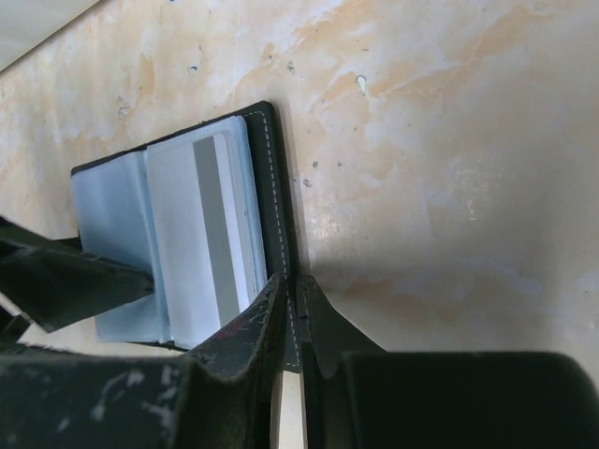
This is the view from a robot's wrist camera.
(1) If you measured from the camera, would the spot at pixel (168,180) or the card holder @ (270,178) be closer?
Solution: the card holder @ (270,178)
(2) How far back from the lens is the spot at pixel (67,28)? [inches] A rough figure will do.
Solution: 9 in
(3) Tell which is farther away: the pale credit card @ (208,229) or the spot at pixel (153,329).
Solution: the spot at pixel (153,329)
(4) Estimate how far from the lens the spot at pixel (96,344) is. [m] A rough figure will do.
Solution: 0.26 m
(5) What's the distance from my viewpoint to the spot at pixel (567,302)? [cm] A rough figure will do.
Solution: 11 cm
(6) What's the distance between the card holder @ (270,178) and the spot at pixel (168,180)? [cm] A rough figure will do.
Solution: 5 cm
